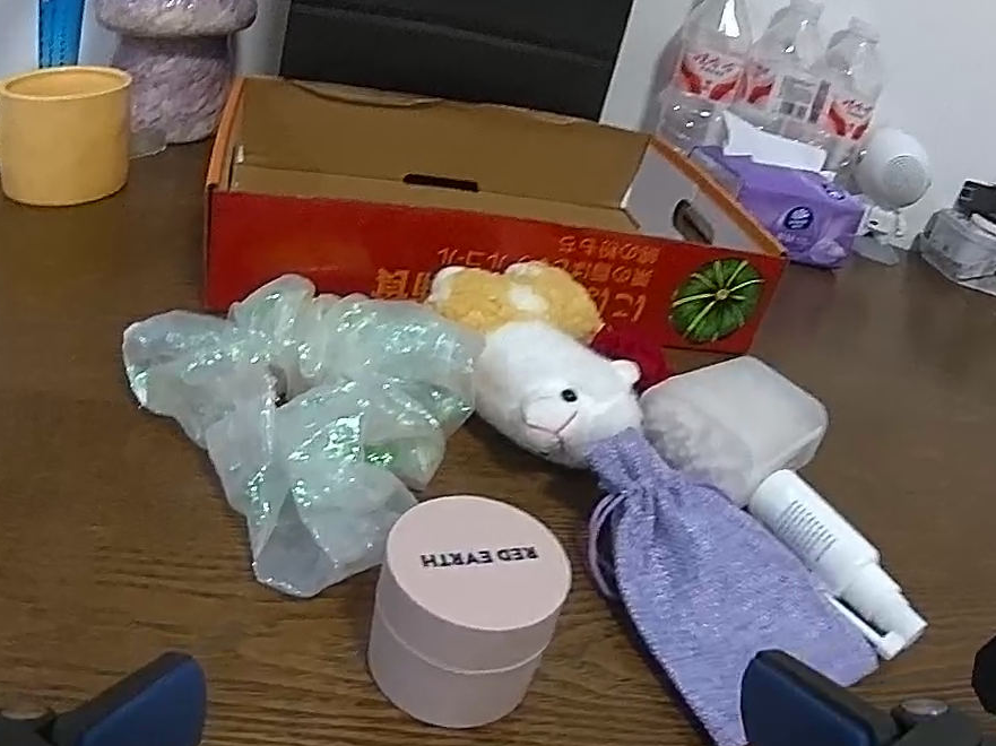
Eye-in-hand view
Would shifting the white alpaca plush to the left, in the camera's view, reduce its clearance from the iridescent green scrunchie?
yes
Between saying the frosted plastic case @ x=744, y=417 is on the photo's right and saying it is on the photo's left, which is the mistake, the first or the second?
the second
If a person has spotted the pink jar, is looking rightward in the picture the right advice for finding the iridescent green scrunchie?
no
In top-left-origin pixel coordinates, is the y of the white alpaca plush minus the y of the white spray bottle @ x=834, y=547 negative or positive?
negative
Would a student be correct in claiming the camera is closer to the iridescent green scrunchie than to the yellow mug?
yes
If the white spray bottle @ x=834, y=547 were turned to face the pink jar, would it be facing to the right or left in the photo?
left
